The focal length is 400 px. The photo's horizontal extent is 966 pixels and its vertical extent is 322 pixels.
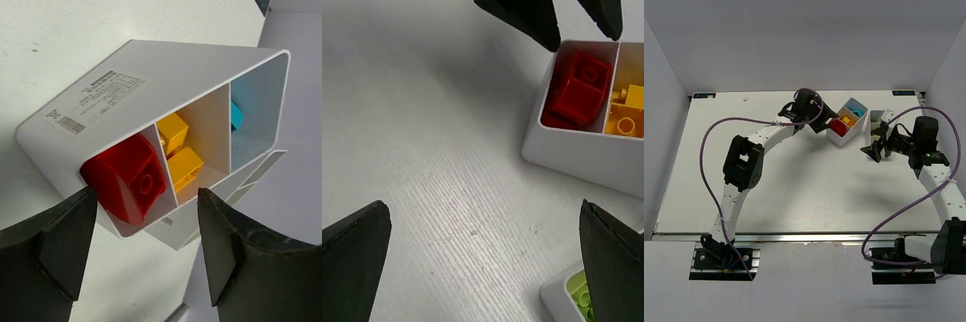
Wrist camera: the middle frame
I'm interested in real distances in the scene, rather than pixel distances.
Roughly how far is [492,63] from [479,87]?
33mm

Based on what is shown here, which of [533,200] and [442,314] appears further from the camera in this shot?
[533,200]

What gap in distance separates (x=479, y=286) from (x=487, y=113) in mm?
165

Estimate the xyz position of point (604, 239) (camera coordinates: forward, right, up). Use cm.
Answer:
(11.4, 3.5, -2.3)

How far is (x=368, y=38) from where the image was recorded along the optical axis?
40.9cm

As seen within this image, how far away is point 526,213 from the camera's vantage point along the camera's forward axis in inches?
14.24

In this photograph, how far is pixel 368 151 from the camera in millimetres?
364

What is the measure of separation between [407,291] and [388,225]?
0.625 ft

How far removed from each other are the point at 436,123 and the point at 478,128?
0.04m

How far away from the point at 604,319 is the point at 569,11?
414 mm

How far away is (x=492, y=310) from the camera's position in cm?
32.7

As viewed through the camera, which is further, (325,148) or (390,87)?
(390,87)

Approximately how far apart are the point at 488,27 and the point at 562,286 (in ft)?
0.94

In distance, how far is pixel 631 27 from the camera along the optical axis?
18.18 inches

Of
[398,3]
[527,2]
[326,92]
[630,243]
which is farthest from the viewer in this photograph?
[398,3]

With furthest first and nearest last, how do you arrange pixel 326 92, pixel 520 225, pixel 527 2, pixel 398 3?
pixel 398 3 → pixel 326 92 → pixel 520 225 → pixel 527 2

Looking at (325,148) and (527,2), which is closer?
(527,2)

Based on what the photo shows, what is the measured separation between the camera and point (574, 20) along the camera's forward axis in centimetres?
45.5

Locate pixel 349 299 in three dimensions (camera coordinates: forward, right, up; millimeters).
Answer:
(112, -37, -39)

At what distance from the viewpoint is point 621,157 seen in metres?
0.32

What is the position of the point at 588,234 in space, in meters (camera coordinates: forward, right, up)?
(0.134, 0.036, -0.025)

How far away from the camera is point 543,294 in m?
0.33

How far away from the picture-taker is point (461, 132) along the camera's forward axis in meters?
0.38
